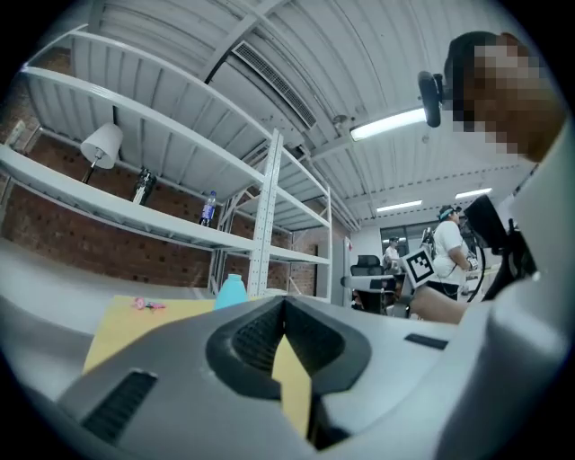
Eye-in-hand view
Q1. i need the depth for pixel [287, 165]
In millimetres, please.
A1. roughly 1230 millimetres

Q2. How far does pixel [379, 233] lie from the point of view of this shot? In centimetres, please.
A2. roughly 447.3 centimetres

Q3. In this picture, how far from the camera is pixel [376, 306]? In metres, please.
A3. roughly 0.244 metres

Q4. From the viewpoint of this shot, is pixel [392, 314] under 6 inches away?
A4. no

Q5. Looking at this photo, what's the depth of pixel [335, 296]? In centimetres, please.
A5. roughly 204.0 centimetres

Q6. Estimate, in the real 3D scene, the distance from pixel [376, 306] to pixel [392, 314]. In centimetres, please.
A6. roughly 4.6 centimetres

